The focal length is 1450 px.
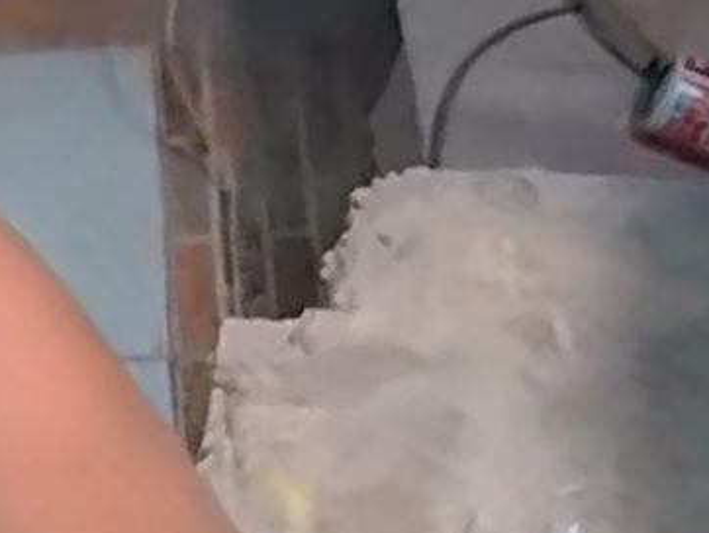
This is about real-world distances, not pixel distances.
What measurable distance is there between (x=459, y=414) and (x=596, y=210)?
0.117 m

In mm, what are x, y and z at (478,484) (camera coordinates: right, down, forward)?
(48, 84, 555)

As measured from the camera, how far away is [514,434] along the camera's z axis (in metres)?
0.566

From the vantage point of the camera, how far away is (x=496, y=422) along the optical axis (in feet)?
1.864

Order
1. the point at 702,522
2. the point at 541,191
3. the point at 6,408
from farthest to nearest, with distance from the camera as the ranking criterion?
the point at 541,191 → the point at 702,522 → the point at 6,408

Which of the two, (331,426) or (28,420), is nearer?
(28,420)

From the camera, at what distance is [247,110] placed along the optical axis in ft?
5.034

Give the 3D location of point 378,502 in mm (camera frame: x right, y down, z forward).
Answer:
(9, 91, 551)

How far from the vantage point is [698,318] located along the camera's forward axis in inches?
23.10

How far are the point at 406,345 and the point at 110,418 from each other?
1.012 feet

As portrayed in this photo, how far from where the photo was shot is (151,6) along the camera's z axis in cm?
162.7

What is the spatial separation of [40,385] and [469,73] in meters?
0.956

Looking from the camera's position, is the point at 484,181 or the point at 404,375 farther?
the point at 484,181

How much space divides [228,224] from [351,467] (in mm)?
918

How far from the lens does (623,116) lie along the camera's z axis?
116.1cm

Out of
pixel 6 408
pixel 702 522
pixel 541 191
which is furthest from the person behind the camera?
pixel 541 191

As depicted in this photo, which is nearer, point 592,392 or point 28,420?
point 28,420

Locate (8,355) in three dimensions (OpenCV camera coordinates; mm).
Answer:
(-64, 16, 266)

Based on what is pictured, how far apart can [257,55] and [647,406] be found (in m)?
1.088

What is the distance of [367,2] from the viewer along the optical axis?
1574 mm

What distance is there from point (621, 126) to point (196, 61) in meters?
0.548

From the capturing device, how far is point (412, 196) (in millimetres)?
631

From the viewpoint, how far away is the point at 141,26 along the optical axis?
1.629 meters
